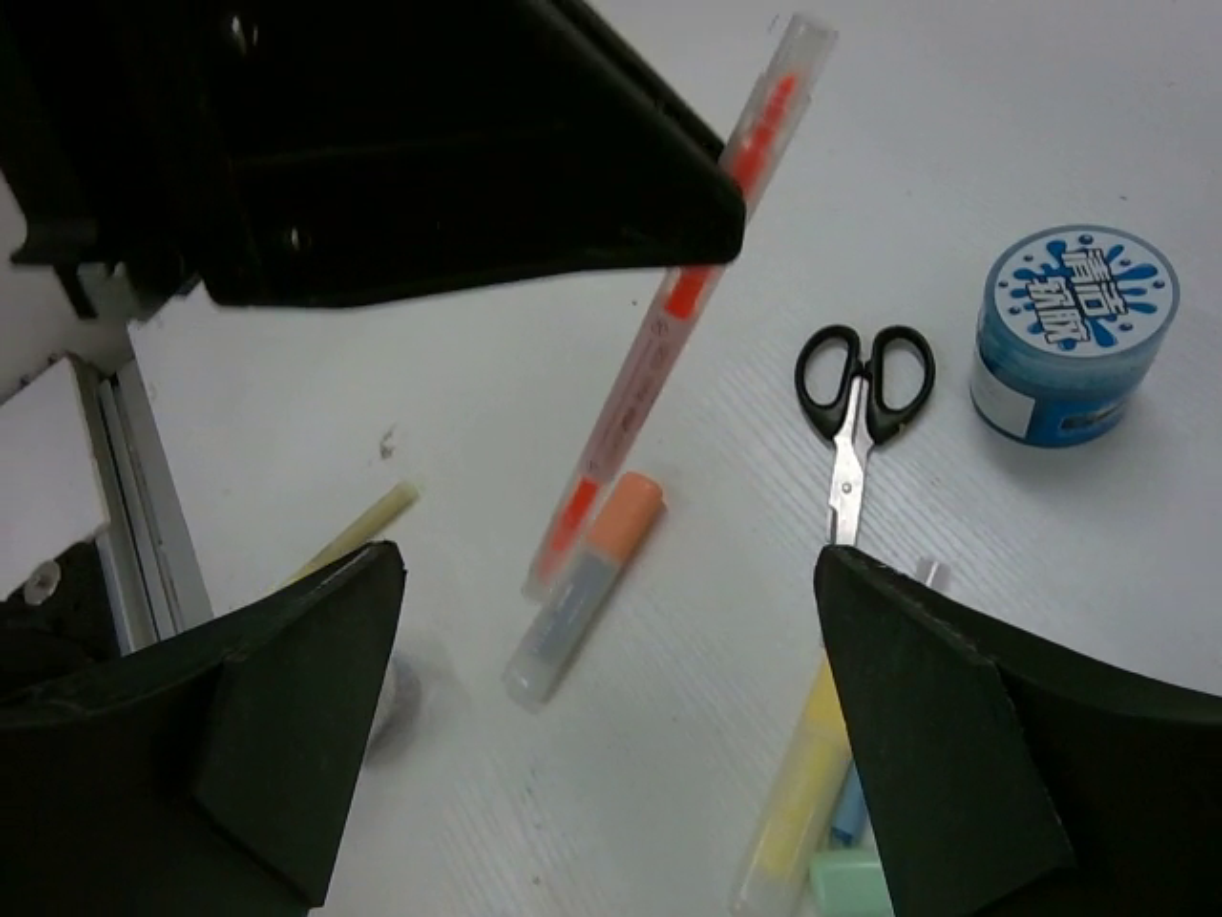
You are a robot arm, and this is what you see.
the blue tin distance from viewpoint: 27.3 cm
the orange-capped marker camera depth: 36.3 cm
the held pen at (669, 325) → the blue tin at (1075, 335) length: 20.0 cm
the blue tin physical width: 6.5 cm
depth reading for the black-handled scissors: 35.8 cm
